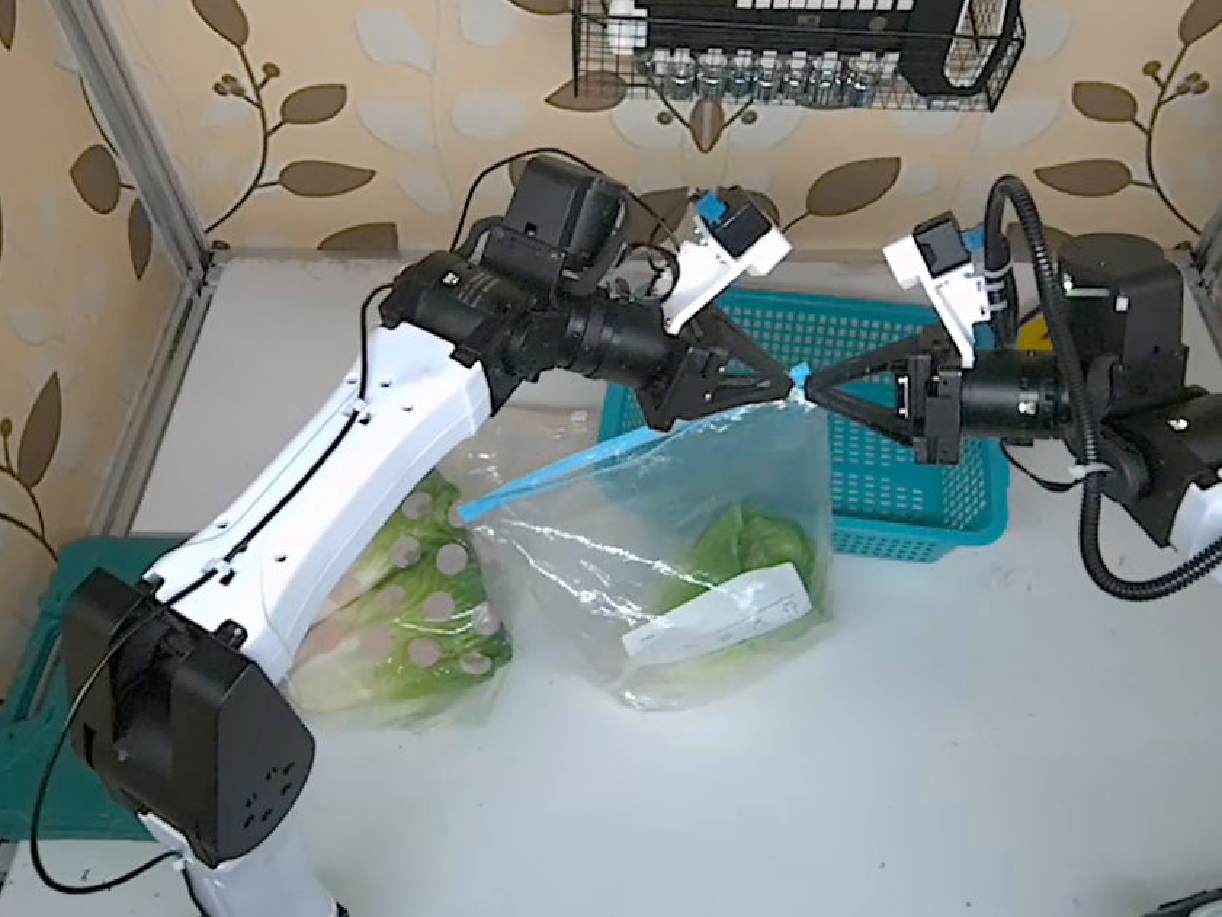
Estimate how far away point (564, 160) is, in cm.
60.2
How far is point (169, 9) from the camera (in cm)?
102.8
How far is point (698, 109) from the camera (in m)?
1.113
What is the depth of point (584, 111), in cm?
112.2
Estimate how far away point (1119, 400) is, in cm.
61.0
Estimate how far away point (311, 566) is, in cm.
48.0
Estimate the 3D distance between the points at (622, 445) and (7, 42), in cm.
66.4
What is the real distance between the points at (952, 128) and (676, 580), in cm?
62.0
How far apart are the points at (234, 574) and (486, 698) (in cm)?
41.4
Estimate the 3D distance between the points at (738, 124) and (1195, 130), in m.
0.475
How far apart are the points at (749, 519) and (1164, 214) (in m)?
0.702
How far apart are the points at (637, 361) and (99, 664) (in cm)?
33.1
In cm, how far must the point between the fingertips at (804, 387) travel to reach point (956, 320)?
11.1
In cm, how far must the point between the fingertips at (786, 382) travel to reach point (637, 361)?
11.9
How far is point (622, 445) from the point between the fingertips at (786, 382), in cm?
12.4
